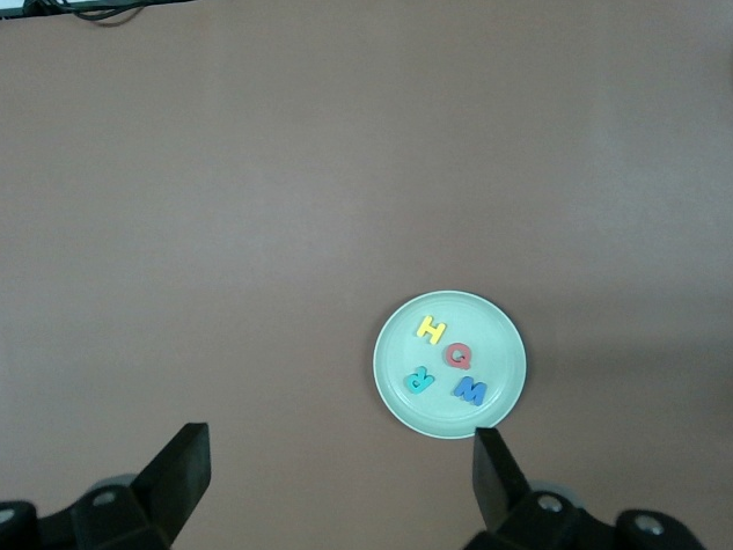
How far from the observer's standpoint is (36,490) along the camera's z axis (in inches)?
27.34

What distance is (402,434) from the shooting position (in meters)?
0.63

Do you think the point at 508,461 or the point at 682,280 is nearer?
the point at 508,461

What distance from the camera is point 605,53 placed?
0.58m

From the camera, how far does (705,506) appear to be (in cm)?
58.5

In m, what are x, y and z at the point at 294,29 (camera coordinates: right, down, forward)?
(-0.099, -0.338, 0.619)

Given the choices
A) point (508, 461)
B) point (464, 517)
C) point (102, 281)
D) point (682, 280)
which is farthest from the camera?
point (102, 281)

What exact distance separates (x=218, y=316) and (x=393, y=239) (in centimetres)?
27.5

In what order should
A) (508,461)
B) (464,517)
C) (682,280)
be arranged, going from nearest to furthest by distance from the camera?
(508,461) → (682,280) → (464,517)

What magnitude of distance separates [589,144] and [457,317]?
0.937 feet

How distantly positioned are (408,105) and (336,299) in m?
0.28

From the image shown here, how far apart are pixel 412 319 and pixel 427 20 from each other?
0.40 meters

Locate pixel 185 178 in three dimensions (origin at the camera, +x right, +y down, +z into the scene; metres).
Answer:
(-0.259, -0.138, 0.645)

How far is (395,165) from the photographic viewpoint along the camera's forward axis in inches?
24.09

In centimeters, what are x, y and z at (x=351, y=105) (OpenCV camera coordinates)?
(-2.0, -23.1, 61.5)

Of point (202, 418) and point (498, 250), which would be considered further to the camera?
point (202, 418)

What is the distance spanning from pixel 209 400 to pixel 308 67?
49.4 cm

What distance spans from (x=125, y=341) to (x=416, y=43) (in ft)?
1.95

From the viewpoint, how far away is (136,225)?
0.66 m

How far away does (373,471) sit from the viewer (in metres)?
0.63

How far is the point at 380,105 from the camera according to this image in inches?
24.04

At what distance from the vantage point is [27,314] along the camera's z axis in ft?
2.24

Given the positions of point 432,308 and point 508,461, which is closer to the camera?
point 508,461
